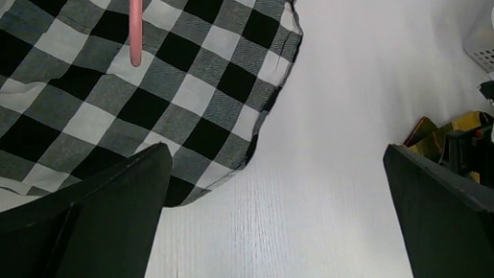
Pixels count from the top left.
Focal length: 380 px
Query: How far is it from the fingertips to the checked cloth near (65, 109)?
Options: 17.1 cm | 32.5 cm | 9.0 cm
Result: 32.5 cm
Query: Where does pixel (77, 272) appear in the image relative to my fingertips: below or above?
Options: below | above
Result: below
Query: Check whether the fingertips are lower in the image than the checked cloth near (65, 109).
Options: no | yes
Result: yes
